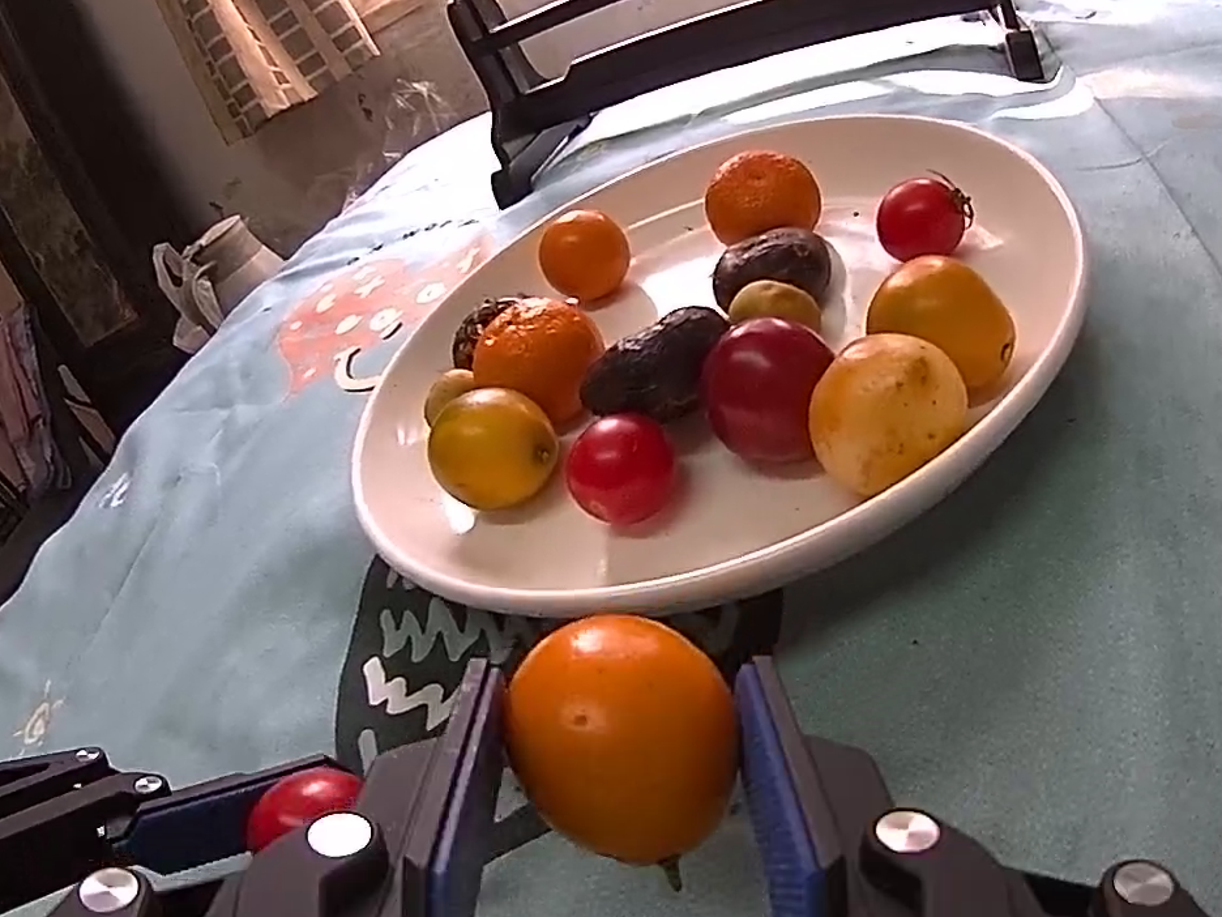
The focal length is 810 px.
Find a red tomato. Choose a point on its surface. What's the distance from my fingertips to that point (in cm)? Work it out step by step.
Where the fingertips would meet: at (633, 700), depth ≈ 12.9 cm
Red tomato: at (764, 372), depth ≈ 20.1 cm
Forward = object depth − fingertip depth = 20.1 − 12.9 = 7.2 cm
Right of the fingertips ≈ 3.4 cm
Down from the fingertips ≈ -6.4 cm
Distance = √(forward² + right² + down²) = √(7.2² + 3.4² + (-6.4)²) = 10.2 cm
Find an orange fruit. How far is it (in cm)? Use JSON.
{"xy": [619, 713], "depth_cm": 10.7}
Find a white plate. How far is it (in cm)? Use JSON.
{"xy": [554, 542], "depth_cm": 23.6}
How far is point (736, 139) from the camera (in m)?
0.34
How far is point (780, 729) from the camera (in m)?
0.10
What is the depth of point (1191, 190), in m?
0.22
